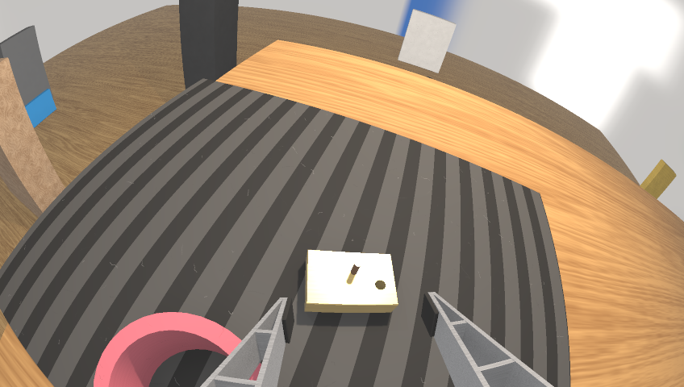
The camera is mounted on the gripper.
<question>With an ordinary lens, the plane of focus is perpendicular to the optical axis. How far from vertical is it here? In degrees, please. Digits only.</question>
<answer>46</answer>
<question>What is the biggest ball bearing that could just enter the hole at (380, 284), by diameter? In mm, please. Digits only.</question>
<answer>8</answer>
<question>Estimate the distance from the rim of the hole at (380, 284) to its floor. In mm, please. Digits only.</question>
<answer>12</answer>
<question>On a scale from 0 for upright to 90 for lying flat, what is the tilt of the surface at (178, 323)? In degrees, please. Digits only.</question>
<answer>90</answer>
